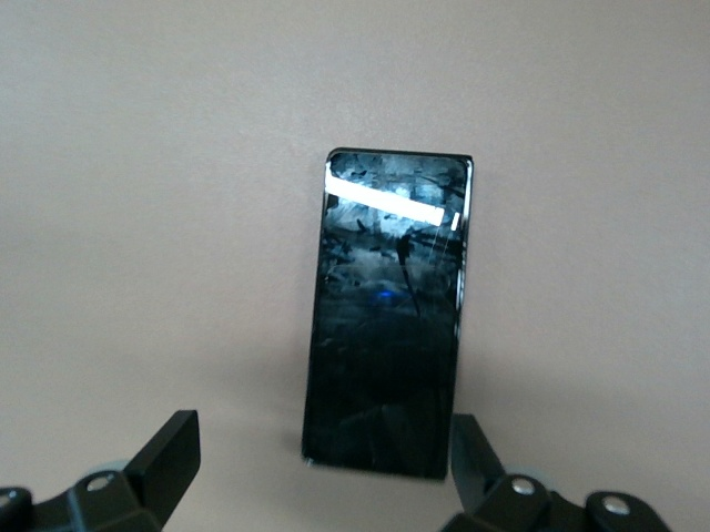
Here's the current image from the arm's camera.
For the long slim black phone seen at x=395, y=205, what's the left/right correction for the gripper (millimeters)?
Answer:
right by 28 millimeters
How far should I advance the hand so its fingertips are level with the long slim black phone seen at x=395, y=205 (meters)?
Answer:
0.043 meters
